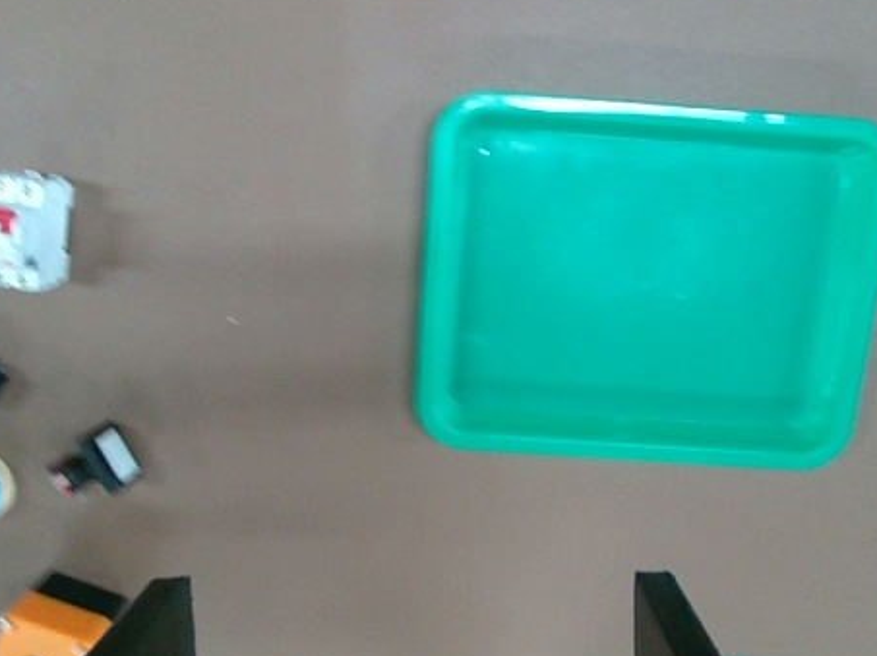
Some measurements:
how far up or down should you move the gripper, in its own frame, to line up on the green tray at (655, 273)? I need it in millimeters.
up: 43 millimeters
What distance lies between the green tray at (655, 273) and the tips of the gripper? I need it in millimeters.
444 millimeters
